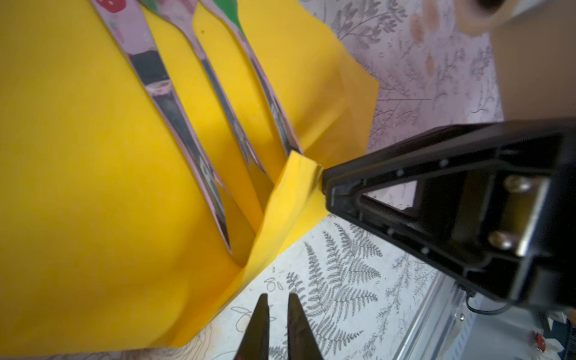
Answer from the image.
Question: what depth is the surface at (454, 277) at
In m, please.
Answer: About 0.088 m.

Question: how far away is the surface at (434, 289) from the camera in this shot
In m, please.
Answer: Somewhere near 0.238 m.

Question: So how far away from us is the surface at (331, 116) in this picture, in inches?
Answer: It's about 5.8 in away.

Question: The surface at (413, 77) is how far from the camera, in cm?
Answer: The camera is 20.8 cm from the surface at (413, 77).

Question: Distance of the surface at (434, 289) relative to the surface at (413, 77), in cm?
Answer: approx 22.5 cm

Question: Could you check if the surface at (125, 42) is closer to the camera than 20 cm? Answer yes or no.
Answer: Yes

